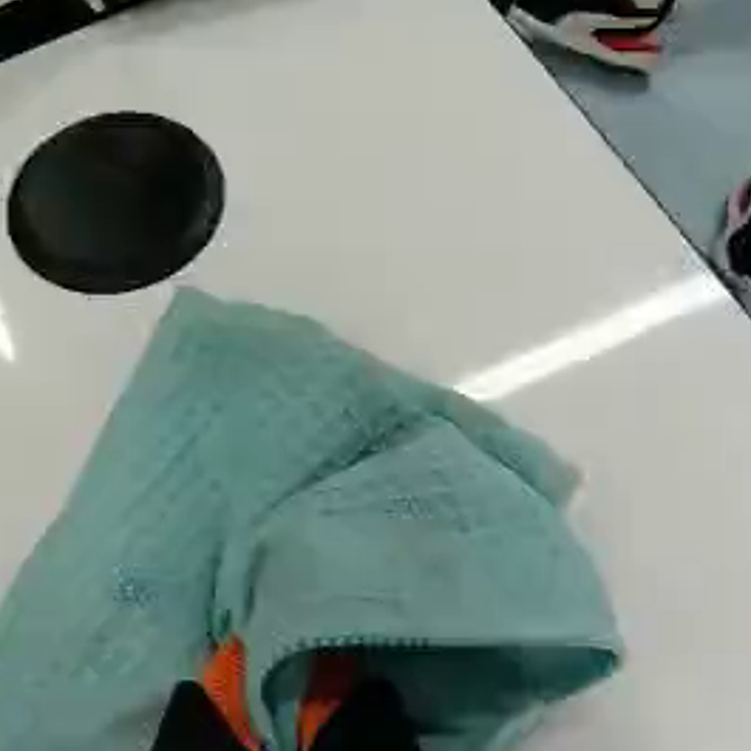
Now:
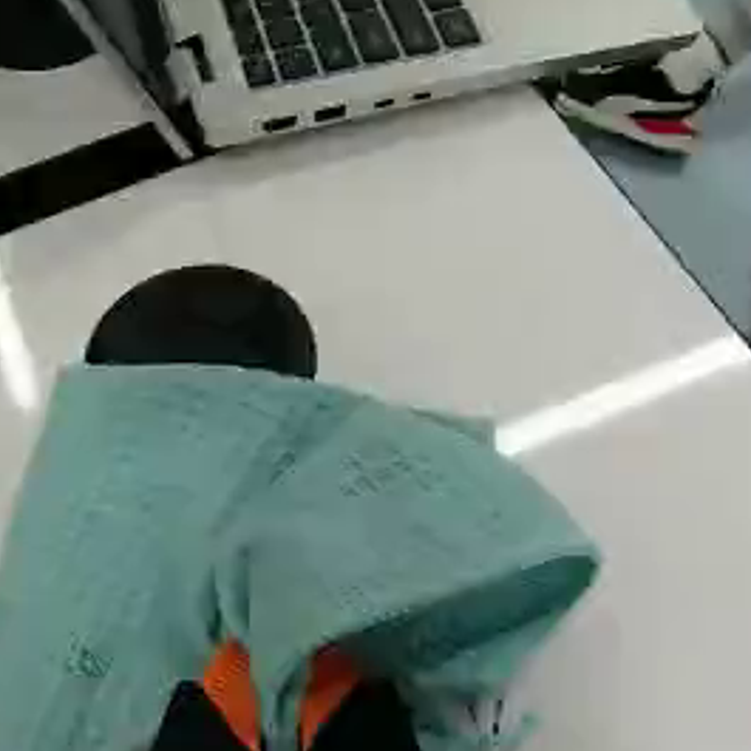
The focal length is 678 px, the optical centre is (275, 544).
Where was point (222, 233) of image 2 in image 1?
[139, 84]
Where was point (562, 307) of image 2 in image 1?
[456, 137]
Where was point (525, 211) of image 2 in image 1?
[424, 51]
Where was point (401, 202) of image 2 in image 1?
[306, 47]
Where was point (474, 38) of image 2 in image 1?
out of view
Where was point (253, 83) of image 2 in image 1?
out of view
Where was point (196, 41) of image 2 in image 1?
out of view
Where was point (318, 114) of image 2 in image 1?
out of view
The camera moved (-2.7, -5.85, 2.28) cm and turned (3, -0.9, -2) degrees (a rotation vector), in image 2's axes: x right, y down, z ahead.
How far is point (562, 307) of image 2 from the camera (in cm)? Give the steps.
Same point in image 1: (456, 137)
Lens distortion: small
Corrected for the turn = (456, 137) rotated by (-3, 0.9, 2) degrees = (475, 189)
Disparity in y = 189 - 307 = -118 px
Pixels from centre = 189 - 544 = -355 px
Depth = (focal length * move down - pixels from centre * move ahead) / disparity = (678 * (-5.85) - (-355) * 2.28) / (-118) = (-3966.3 - (-809.4)) / (-118) = -3156.9 / (-118) = 26.8 cm
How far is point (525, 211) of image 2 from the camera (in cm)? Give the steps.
Same point in image 1: (424, 51)
Lens distortion: small
Corrected for the turn = (424, 51) rotated by (-3, 0.9, 2) degrees = (446, 107)
Disparity in y = 107 - 211 = -104 px
Pixels from centre = 107 - 544 = -437 px
Depth = (focal length * move down - pixels from centre * move ahead) / disparity = (678 * (-5.85) - (-437) * 2.28) / (-104) = (-3966.3 - (-996.36)) / (-104) = -2969.94 / (-104) = 28.6 cm
